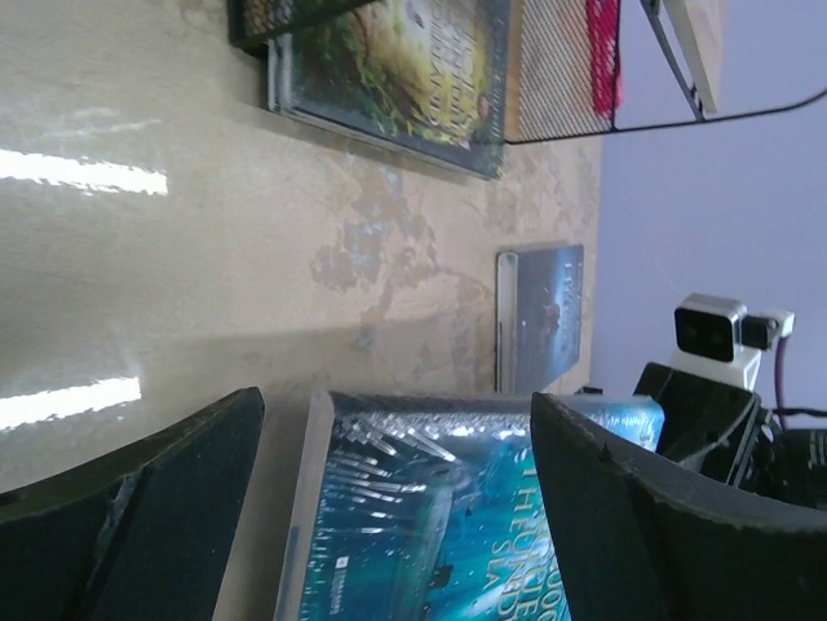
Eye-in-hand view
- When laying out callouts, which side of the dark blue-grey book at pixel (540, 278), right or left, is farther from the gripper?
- right
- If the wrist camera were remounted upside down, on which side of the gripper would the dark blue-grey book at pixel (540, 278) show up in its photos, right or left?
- left
